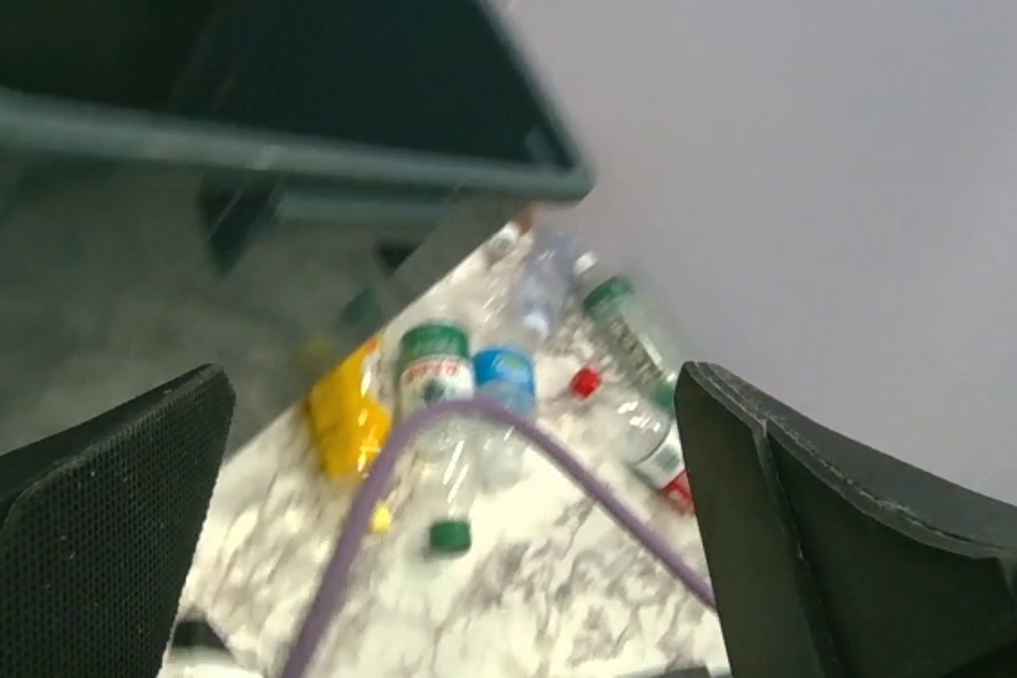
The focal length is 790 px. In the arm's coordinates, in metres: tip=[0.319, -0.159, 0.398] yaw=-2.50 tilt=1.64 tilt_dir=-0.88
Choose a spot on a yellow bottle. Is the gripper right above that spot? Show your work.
Yellow bottle: pixel (345, 413)
Spot straight below the gripper: below the picture
Offset right in the picture ≈ 0.133 m
Offset up in the picture ≈ 0.249 m
Picture right, in the arm's axes = (cos(yaw), sin(yaw)) = (cos(-2.50), sin(-2.50)) = (-0.801, -0.598)
Picture up, in the arm's axes = (-sin(yaw), cos(yaw)) = (0.598, -0.801)
Move = offset right × picture right + offset up × picture up = 0.133 × (-0.801, -0.598) + 0.249 × (0.598, -0.801) = (0.042, -0.279) m
Target = tip + move = (0.319, -0.159) + (0.042, -0.279) = (0.361, -0.438) m
Distance to move = √(0.042² + (-0.279)²) = 0.282 m
Lined up (within 0.02 m)? 0.282 ≥ 0.02, so no
